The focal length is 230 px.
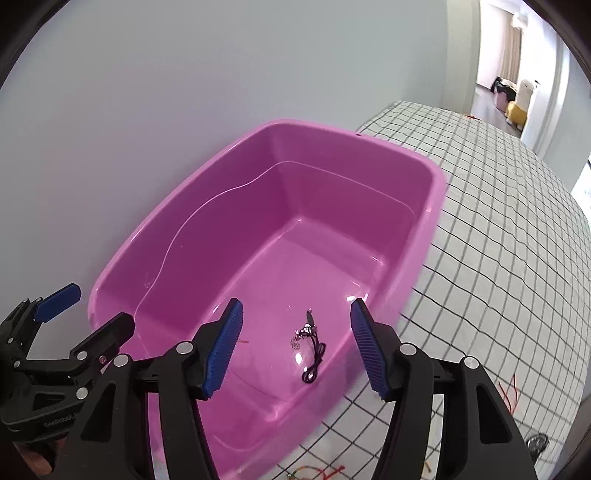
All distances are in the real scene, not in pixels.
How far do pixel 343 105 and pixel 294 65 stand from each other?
0.642 ft

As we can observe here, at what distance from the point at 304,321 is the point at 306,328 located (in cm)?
1.2

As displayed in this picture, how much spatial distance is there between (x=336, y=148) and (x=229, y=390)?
1.148ft

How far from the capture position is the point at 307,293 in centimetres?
32.7

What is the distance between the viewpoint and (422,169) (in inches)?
7.42

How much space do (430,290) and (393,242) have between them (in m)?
0.104

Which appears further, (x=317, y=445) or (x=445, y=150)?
(x=445, y=150)

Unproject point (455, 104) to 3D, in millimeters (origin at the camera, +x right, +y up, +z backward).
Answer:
(1302, 1210, -1210)

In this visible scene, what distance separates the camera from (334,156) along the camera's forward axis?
0.261 meters

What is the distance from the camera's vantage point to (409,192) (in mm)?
220

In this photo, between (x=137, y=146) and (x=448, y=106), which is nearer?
(x=137, y=146)

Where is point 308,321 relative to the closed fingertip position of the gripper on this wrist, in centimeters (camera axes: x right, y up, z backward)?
(1.6, -5.8, -17.3)

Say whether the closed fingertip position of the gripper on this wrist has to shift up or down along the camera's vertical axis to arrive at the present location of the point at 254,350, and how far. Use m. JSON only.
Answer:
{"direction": "down", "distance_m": 0.101}

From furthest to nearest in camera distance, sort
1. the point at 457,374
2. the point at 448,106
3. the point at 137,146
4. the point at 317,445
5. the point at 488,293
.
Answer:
the point at 448,106, the point at 488,293, the point at 317,445, the point at 137,146, the point at 457,374

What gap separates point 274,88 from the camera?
0.949 ft

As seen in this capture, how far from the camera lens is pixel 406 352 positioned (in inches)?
2.83

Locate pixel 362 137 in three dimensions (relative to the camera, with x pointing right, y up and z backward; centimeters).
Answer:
(7.3, 12.7, -22.0)

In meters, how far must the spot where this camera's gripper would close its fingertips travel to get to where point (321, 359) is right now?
0.179

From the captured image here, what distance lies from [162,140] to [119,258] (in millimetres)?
145

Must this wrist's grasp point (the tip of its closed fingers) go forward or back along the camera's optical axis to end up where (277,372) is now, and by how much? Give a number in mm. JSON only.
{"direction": "forward", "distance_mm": 143}

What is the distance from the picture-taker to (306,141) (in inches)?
10.67

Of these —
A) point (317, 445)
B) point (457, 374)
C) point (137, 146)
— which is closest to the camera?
point (457, 374)

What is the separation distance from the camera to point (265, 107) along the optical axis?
11.79 inches

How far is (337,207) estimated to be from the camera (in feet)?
1.063

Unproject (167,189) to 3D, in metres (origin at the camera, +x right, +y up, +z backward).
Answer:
(-0.168, 0.082, -0.253)

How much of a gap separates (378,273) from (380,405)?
19.2 centimetres

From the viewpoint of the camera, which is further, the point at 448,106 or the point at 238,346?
the point at 448,106
